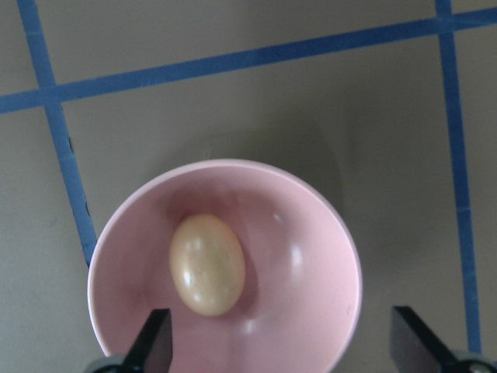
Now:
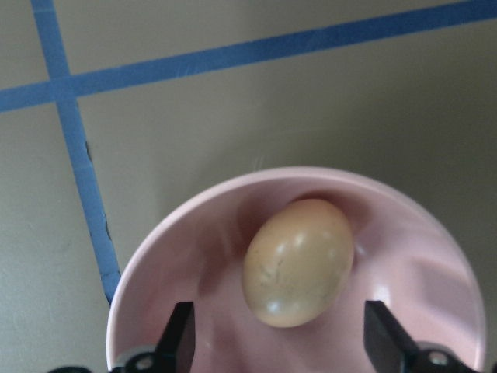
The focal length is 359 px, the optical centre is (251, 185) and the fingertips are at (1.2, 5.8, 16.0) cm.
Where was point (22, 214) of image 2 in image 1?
[16, 196]
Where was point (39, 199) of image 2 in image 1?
[31, 183]
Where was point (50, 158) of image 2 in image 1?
[40, 151]
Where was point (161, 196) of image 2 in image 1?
[130, 180]
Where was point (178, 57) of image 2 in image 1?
[142, 71]
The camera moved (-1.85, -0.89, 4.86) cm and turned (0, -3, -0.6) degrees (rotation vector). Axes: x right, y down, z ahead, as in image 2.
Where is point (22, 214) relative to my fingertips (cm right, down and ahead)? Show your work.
In image 1: (16, 196)
Lens distortion: small
Corrected for the turn = (16, 196) rotated by (0, 3, 0.6) degrees = (42, 193)
Shift in y = 193 − 214 = -21 px
Pixels from centre = 193 − 185 = 8 px
Depth = (focal length × move down − pixels from centre × move ahead) ÷ shift = (359 × (-0.89) − 8 × 4.86) ÷ (-21) = (-319.51 − 38.88) ÷ (-21) = -358.39 ÷ (-21) = 17.1 cm
Right of the camera = (x − centre x) × depth ÷ focal length = (22 − 251) × 17.1 ÷ 359 = -10.9 cm
Down from the camera = (y − centre y) × depth ÷ focal length = (214 − 185) × 17.1 ÷ 359 = 1.4 cm
From the fingertips = (right, down, depth) − fingertips = (-10.9, 1.4, 17.1) − (1.2, 5.8, 16.0) = (-12.1, -4.4, 1.1) cm
Between the fingers? no
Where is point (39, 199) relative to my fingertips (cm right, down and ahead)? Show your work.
In image 1: (31, 183)
Lens distortion: small
Corrected for the turn = (31, 183) rotated by (0, 3, 0.6) degrees = (56, 181)
Shift in y = 181 − 199 = -18 px
Pixels from centre = 181 − 185 = -4 px
Depth = (focal length × move down − pixels from centre × move ahead) ÷ shift = (359 × (-0.89) − (-4) × 4.86) ÷ (-18) = (-319.51 − (-19.44)) ÷ (-18) = -300.07 ÷ (-18) = 16.7 cm
Right of the camera = (x − centre x) × depth ÷ focal length = (39 − 251) × 16.7 ÷ 359 = -9.9 cm
Down from the camera = (y − centre y) × depth ÷ focal length = (199 − 185) × 16.7 ÷ 359 = 0.7 cm
From the fingertips = (right, down, depth) − fingertips = (-9.9, 0.7, 16.7) − (1.2, 5.8, 16.0) = (-11.1, -5.1, 0.7) cm
Between the fingers? no
